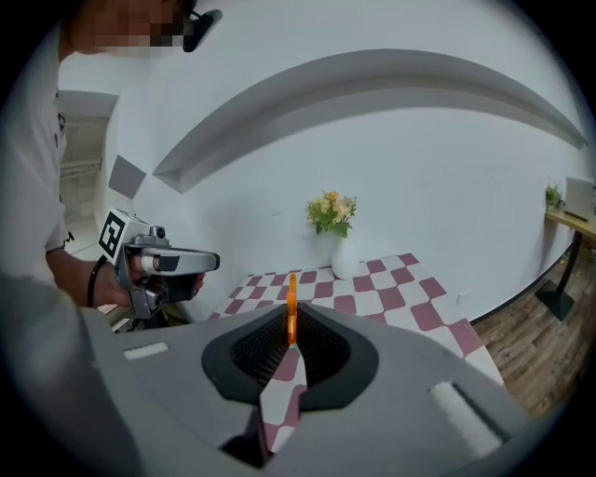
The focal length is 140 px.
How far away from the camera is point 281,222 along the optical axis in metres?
0.60

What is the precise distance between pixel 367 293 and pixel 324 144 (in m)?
0.54

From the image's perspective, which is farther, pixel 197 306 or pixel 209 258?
pixel 197 306

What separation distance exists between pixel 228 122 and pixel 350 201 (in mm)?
585

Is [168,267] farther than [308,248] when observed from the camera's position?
No

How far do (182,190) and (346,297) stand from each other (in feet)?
3.34

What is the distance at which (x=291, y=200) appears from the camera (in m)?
0.56

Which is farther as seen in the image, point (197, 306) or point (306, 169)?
point (197, 306)

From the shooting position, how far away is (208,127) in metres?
0.43

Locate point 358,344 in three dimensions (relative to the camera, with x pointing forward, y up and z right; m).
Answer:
(0.050, -0.048, 0.027)

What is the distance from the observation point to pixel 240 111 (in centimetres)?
41.4

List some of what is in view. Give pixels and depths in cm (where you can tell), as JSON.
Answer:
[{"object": "tablecloth", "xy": [411, 298], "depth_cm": 30.8}, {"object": "white wall", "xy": [420, 158]}]

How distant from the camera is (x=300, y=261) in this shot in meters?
0.65

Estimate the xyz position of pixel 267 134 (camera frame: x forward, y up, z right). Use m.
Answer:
(0.492, 0.415, -0.121)

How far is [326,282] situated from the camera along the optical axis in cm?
51.4

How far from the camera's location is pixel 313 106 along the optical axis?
418 mm

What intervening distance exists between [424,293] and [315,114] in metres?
0.70

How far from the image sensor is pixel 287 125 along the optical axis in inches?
18.29
